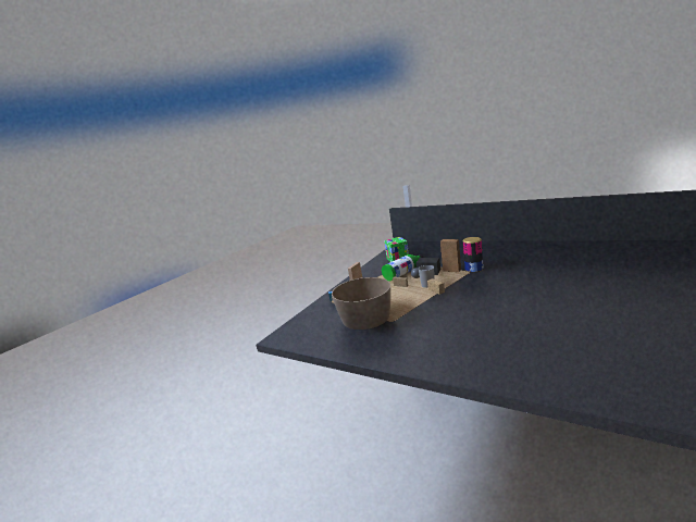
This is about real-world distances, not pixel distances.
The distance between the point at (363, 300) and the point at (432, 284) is 12.7 inches.
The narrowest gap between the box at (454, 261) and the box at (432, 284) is 6.2 inches.
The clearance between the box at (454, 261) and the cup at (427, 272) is 4.4 inches.
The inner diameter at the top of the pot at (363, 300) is 7.1 inches.
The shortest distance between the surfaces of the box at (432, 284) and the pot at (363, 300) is 7.1 inches.
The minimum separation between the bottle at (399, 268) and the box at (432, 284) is 6.3 inches.
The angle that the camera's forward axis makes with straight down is 72 deg.
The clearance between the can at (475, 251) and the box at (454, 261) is 0.6 inches.
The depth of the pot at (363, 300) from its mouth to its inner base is 3.9 inches.
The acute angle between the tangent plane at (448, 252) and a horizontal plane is 90 deg.
